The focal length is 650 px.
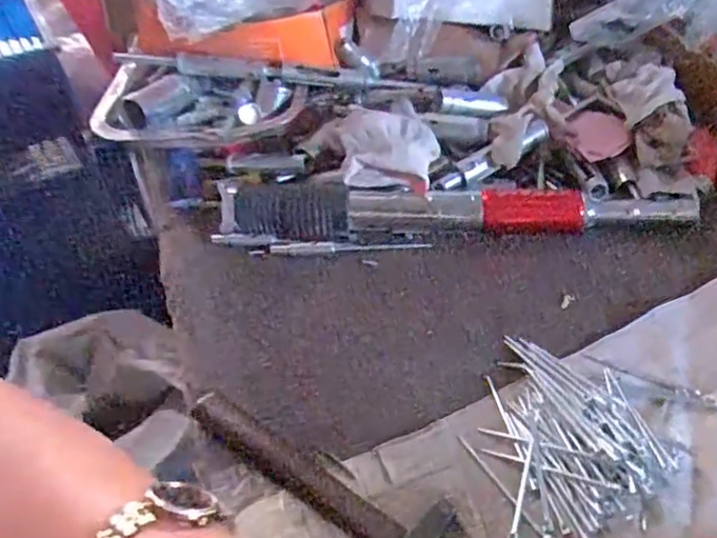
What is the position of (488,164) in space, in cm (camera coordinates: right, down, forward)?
(11.2, -9.0, 55.0)

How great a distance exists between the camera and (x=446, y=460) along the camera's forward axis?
0.395 m

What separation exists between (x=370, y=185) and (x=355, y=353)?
14.4 centimetres

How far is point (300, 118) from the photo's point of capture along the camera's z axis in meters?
0.571

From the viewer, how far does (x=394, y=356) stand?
0.464m

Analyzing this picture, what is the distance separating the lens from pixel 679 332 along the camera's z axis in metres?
0.442

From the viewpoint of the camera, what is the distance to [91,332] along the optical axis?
0.878 meters

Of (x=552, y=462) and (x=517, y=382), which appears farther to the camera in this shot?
(x=517, y=382)

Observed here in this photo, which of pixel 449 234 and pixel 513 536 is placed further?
pixel 449 234

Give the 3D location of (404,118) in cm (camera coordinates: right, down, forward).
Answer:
(4.0, -12.4, 54.0)

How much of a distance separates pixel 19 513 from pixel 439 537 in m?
0.199

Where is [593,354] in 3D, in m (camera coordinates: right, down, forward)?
(0.167, 0.061, 0.443)

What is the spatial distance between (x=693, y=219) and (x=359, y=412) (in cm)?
31.8

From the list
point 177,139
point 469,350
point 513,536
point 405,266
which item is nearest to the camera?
point 513,536

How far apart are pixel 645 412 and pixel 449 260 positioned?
0.192m

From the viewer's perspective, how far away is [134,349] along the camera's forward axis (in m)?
0.876

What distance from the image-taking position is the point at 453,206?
1.735 ft

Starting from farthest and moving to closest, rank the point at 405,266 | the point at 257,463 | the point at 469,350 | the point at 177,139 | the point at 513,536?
1. the point at 177,139
2. the point at 405,266
3. the point at 469,350
4. the point at 257,463
5. the point at 513,536

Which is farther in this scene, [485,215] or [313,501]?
[485,215]

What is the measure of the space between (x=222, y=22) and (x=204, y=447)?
1.094 feet

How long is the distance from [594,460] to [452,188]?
25.2 cm

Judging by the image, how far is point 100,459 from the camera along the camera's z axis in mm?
301

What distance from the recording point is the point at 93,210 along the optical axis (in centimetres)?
85.1
